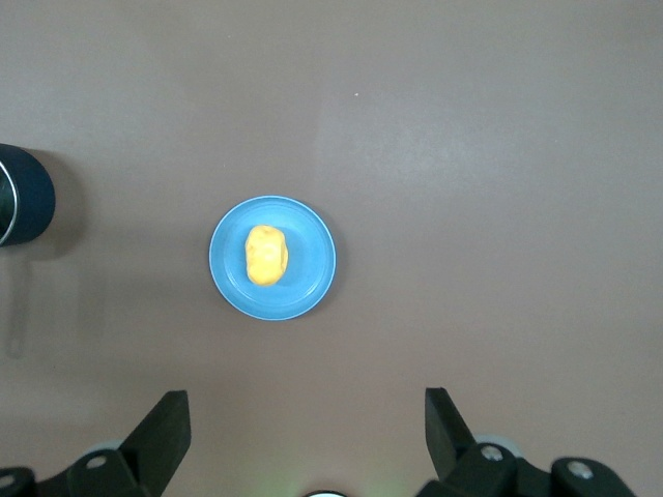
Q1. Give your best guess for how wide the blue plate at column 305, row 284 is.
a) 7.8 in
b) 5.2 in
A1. a)

